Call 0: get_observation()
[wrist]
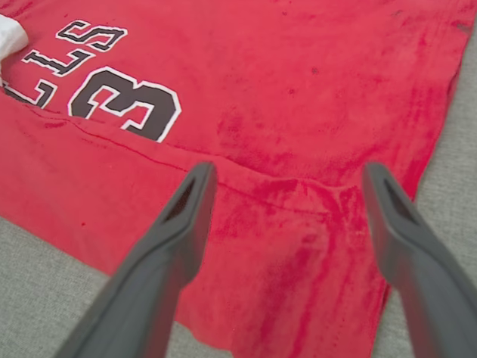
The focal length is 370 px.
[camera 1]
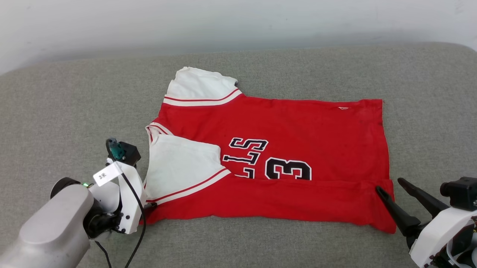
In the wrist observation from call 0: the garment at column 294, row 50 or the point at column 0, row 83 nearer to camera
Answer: The garment at column 294, row 50
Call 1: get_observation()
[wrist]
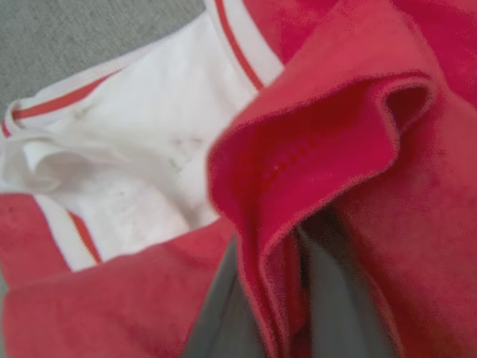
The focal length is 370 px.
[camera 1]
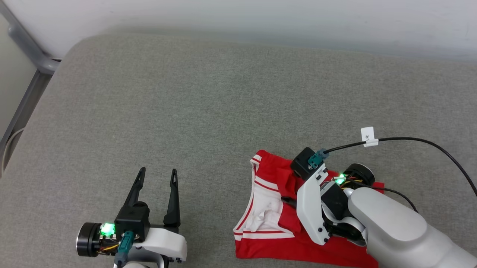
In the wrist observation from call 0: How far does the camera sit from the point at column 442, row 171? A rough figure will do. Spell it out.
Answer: One hundred fifty-eight millimetres
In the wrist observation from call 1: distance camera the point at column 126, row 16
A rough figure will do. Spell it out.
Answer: One hundred twenty-seven millimetres
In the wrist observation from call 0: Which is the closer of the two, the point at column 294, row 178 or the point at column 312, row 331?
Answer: The point at column 312, row 331
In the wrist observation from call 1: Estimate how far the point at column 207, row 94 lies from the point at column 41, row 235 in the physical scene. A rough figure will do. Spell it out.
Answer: Seventy-three millimetres
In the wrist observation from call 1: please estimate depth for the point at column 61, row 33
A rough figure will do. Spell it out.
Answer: One hundred thirty-seven millimetres
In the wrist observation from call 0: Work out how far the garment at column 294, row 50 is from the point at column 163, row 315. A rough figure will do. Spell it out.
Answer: One hundred eighty millimetres
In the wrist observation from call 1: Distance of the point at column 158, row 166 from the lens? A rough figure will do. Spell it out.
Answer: One hundred fourteen millimetres
